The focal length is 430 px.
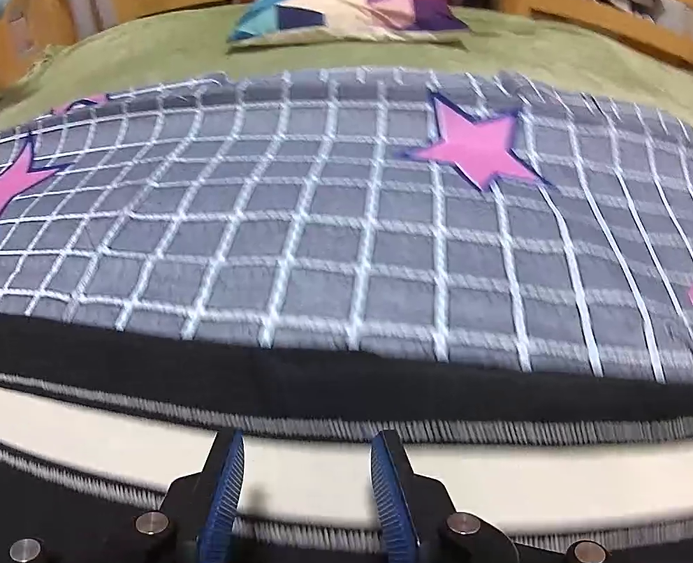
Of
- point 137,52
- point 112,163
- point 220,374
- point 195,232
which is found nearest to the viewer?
point 220,374

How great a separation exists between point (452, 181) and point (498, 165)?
0.167 feet

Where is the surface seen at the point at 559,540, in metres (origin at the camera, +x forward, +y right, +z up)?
(0.118, 0.078, -0.087)

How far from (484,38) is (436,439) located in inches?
28.51

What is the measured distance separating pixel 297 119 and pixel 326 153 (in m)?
0.059

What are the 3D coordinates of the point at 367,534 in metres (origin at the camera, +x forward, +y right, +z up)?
(0.126, 0.009, -0.084)

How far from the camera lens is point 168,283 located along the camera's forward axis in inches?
9.26

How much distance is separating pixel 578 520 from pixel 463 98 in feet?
1.106

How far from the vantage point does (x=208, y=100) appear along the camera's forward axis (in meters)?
0.377

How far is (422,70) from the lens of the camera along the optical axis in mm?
503

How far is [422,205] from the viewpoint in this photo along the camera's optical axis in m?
0.279

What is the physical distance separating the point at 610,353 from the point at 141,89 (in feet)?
1.794

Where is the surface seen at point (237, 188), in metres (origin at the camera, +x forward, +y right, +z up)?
(0.297, -0.076, 0.067)

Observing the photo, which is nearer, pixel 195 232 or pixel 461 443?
pixel 461 443

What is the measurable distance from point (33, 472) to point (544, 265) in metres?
0.291

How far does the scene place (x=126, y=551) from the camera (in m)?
0.059

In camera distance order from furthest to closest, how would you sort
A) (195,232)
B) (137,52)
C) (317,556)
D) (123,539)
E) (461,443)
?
(137,52)
(195,232)
(461,443)
(317,556)
(123,539)

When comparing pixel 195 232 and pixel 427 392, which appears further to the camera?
pixel 195 232

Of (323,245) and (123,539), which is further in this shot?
(323,245)

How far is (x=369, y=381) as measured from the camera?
0.158m

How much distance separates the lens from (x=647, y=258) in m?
0.255

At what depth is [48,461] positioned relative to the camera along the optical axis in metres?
0.141

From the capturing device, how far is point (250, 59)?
1.830 ft
